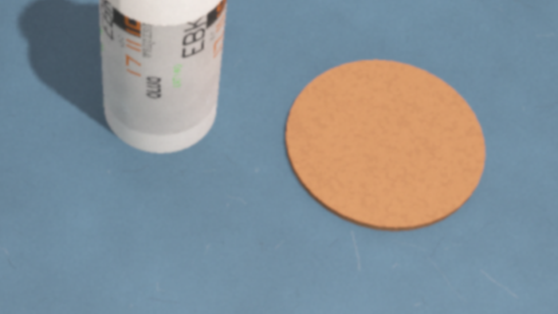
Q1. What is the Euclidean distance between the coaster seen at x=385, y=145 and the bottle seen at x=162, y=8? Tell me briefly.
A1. It comes to 147 mm.

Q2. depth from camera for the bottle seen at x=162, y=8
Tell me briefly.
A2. 462 mm, roughly.

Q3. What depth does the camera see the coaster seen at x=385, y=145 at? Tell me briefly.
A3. Maybe 560 mm.

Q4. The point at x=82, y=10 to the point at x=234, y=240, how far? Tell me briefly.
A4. My estimate is 151 mm.

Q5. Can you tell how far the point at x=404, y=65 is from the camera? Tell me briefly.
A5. That's 587 mm.

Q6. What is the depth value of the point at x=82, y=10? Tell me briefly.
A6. Depth: 591 mm.

